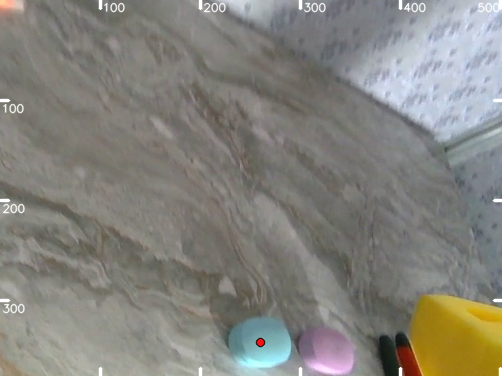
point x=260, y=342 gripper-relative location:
56 millimeters to the right, 230 millimeters down, 197 millimeters forward
